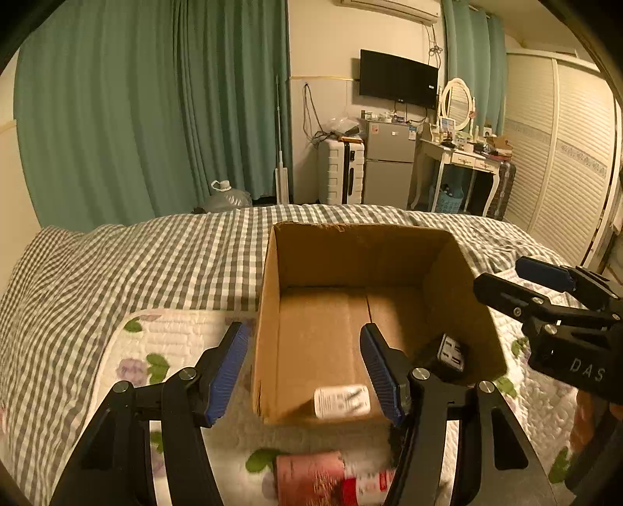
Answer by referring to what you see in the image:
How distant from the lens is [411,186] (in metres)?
1.948

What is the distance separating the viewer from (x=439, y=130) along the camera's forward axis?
1517mm

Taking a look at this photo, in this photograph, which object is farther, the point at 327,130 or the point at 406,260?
the point at 327,130

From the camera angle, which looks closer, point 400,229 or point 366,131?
point 400,229

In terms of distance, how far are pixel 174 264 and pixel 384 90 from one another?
2.003 m

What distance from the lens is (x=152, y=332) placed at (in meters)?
0.246

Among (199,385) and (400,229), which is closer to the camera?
(199,385)

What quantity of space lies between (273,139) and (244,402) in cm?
201.9

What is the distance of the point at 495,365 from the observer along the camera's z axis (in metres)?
0.154

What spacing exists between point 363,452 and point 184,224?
47.4cm

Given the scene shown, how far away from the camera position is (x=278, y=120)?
5.659 feet

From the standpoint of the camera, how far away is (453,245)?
24.2cm

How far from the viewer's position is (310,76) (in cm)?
145.9

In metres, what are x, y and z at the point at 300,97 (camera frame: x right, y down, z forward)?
(-0.015, -1.348, 1.571)

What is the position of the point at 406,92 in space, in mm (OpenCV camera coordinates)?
(863, -1439, 1454)

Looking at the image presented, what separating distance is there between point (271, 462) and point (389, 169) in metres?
1.821

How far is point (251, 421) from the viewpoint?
0.202 m

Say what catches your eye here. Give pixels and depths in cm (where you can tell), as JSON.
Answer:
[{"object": "grey-and-white checked cover", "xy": [156, 265], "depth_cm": 33.2}, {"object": "printed label", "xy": [342, 401]}, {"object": "open rectangular box", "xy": [269, 311]}]
